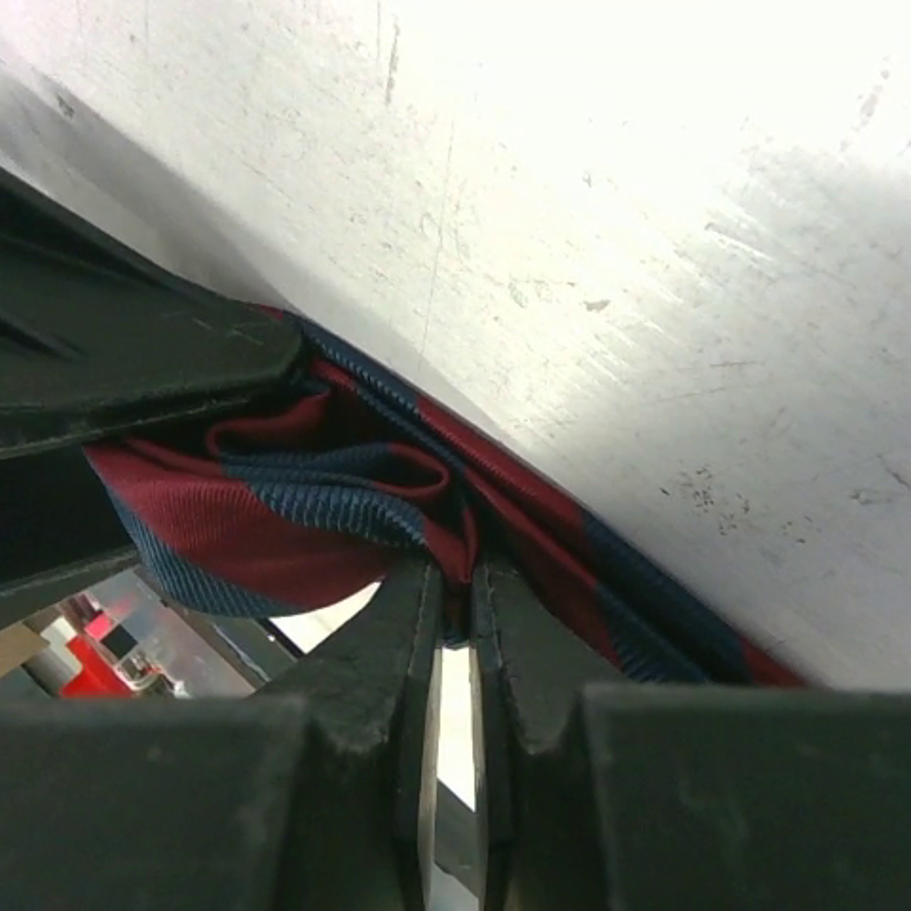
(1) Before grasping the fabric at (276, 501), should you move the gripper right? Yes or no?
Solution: no
